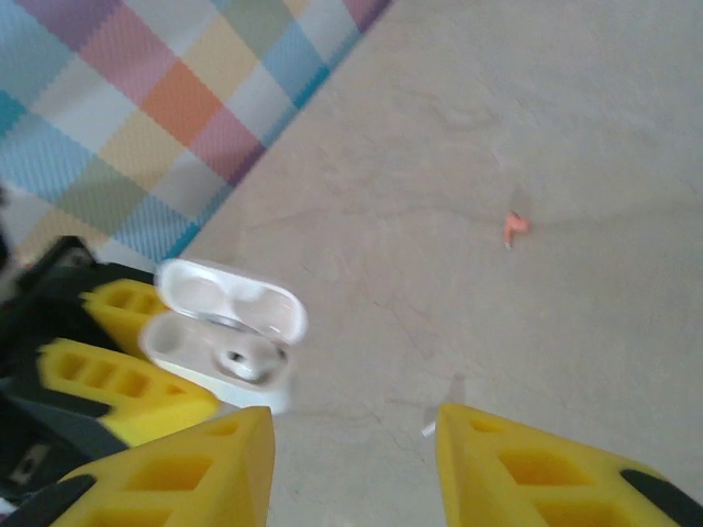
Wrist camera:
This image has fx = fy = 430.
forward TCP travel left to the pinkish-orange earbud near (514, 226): 11.5 inches
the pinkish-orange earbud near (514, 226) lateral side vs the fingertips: Right
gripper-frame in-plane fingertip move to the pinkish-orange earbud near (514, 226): 5.8 inches to the right and 2.6 inches down
